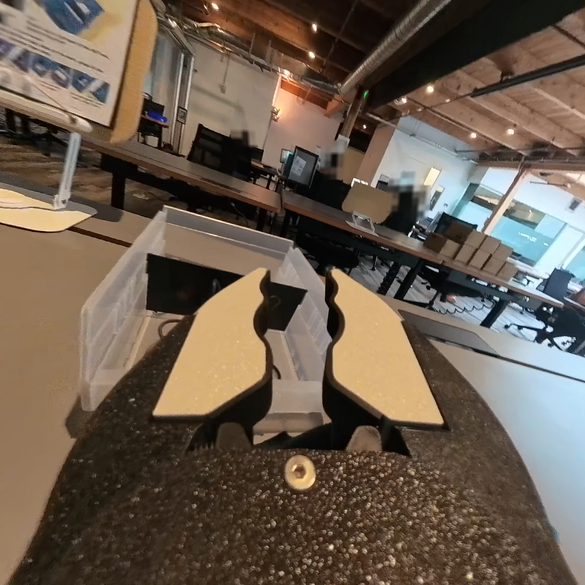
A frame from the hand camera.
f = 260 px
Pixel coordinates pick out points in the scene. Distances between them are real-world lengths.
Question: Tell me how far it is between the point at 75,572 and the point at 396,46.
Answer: 4.622 m

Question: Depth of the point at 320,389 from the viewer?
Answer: 0.247 m

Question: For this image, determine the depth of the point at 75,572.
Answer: 0.040 m

